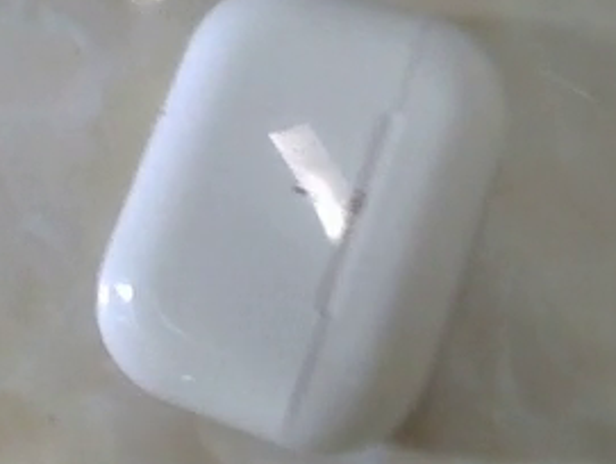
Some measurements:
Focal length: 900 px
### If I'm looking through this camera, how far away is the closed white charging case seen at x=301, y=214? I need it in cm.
10.8

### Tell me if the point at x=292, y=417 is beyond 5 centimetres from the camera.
yes

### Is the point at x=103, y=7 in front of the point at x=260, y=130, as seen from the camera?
no

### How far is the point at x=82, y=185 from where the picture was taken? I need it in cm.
13.1

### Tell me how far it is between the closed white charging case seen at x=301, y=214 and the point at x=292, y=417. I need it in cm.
2.4

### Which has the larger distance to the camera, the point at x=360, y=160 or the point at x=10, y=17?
point at x=10, y=17

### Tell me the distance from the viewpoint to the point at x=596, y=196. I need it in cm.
13.0

